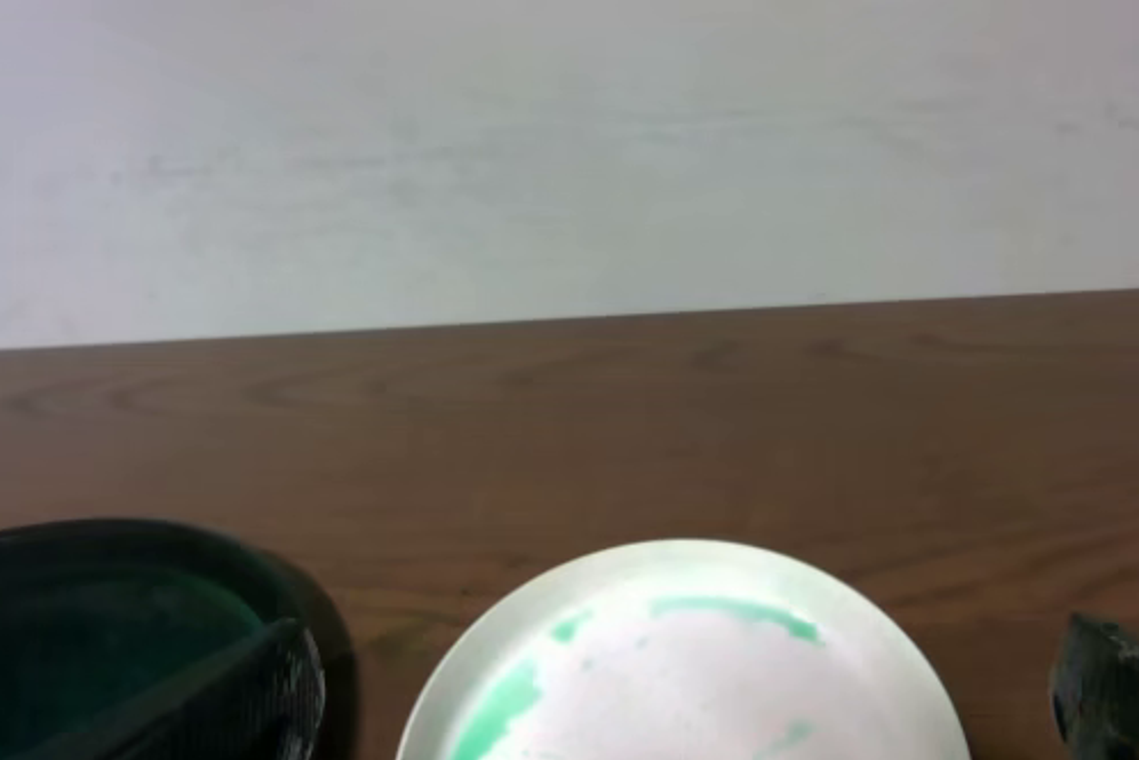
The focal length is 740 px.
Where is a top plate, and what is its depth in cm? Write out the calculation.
Pixel: (687, 685)
Edge pixels: (428, 682), (938, 682)
Size in the image = 938 - 428 = 510 px
True size ≈ 18.3 cm
Depth = focal length · true size / size in the image = 740 · 18.3 / 510 = 26.6 cm
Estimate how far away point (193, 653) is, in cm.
32.5
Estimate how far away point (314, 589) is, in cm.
36.0
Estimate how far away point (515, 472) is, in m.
0.44
